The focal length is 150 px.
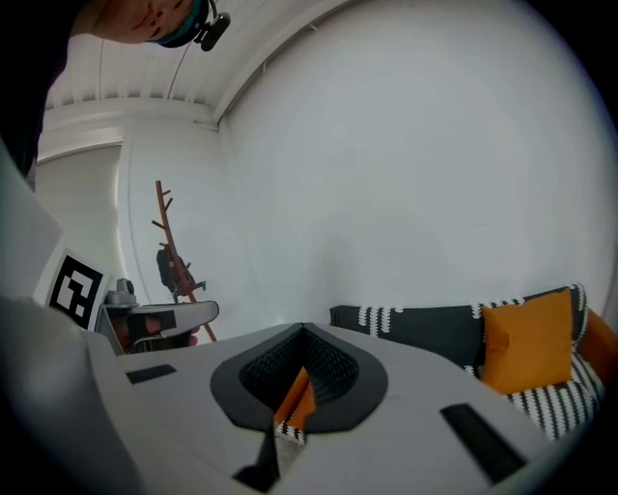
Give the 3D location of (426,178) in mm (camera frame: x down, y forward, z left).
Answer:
(-293, 472, -487)

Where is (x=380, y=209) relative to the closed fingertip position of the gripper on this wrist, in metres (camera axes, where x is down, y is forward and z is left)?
(-0.236, 0.511, -0.339)

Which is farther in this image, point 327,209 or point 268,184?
point 268,184

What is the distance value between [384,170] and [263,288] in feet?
4.12

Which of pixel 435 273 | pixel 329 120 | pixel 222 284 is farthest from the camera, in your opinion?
pixel 222 284

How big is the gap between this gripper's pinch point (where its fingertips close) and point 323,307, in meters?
0.90

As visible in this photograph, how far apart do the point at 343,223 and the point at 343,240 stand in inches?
3.43

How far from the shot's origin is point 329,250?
0.82 meters

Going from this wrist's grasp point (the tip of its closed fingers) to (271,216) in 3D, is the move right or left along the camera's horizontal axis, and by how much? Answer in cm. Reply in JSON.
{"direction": "left", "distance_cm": 26.3}

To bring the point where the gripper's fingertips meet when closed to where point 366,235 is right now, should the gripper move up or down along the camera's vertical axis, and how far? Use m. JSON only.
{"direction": "up", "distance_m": 0.120}

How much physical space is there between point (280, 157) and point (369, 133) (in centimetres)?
58.8

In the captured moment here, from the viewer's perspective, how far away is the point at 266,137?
93.3 cm

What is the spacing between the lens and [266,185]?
3.311ft

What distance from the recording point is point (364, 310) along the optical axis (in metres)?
0.71

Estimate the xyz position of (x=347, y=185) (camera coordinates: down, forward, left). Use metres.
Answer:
(-0.321, 0.684, -0.192)

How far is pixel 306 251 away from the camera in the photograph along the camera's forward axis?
913mm

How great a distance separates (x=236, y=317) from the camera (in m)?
1.10

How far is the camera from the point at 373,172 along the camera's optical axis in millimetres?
599

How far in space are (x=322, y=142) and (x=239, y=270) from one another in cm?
114.0

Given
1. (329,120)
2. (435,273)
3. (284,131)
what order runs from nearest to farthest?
(435,273) → (329,120) → (284,131)

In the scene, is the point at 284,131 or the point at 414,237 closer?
the point at 414,237

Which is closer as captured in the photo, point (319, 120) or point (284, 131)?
point (319, 120)

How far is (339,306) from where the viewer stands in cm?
81.4

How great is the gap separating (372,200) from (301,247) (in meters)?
0.50

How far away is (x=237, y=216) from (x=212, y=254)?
415 millimetres

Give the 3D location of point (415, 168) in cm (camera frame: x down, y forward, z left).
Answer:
(-33.9, 48.8, -45.2)

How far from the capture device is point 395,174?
54.5 cm
